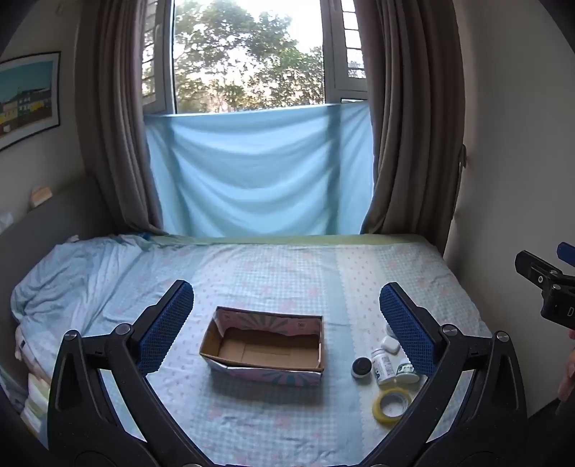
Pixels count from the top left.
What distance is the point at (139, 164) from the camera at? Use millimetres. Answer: 1007
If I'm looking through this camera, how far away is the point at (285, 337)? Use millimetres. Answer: 606
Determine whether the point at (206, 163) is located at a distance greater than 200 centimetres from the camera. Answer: no
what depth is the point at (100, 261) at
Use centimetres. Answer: 77.4
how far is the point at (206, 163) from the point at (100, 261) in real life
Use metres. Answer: 0.787
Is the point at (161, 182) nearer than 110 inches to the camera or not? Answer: yes
